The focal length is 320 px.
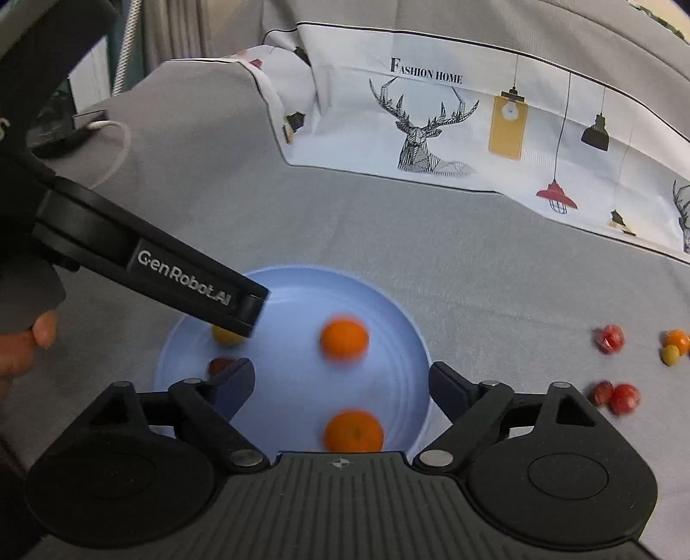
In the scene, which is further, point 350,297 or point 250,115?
point 250,115

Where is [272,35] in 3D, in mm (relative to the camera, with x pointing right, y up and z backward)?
(-136, 495, -474)

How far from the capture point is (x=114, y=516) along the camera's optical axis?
33 mm

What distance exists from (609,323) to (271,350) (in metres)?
0.357

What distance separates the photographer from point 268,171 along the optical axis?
423 millimetres

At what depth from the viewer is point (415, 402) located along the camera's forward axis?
0.211 metres

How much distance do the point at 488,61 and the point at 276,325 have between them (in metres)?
0.520

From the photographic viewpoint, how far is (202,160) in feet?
1.047

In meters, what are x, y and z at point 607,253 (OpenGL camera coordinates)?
(0.384, 0.053, -0.351)

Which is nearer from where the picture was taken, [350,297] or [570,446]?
[570,446]

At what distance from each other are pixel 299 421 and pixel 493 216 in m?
0.345

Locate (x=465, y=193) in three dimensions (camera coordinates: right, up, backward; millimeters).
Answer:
(172, 135, -419)

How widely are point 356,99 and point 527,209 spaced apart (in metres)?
0.325

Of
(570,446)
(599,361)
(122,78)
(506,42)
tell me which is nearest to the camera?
(570,446)

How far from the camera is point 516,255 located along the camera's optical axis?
340mm

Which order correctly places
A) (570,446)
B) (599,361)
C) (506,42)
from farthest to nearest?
(506,42), (599,361), (570,446)

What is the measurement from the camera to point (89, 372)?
182mm

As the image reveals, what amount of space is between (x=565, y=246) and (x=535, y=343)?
18.8cm

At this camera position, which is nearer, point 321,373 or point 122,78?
point 321,373

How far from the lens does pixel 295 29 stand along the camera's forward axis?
451 millimetres

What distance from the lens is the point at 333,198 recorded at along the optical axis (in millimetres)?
403

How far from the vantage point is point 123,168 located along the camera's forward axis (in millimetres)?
226

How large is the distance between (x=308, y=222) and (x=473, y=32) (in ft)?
1.418
